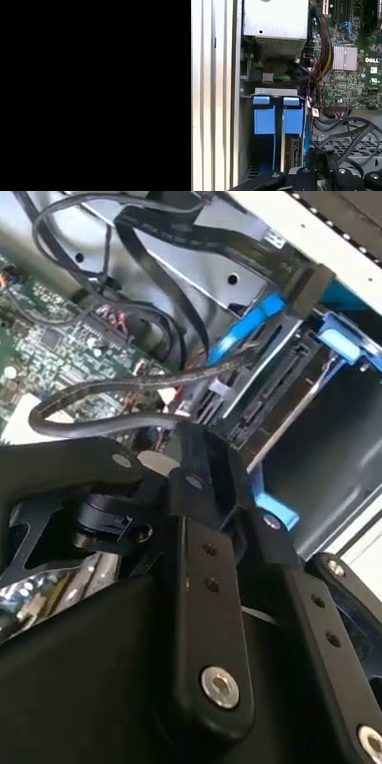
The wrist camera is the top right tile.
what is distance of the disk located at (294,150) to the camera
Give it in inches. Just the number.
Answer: 8
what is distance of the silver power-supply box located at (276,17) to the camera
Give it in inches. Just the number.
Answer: 7
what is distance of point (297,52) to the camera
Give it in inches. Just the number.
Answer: 10
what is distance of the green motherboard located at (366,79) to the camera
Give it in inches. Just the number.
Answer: 13
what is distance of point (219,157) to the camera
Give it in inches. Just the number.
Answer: 14
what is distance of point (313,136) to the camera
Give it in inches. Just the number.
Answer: 14
